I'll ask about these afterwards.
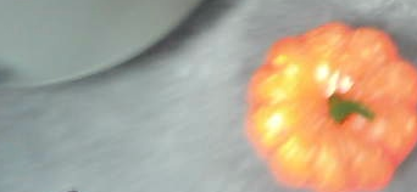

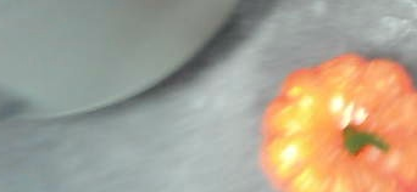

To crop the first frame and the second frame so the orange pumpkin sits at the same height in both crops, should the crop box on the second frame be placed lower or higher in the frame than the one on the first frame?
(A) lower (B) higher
A
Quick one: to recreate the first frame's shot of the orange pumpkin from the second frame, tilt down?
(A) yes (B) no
A
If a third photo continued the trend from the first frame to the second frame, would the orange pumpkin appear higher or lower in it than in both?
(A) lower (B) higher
A
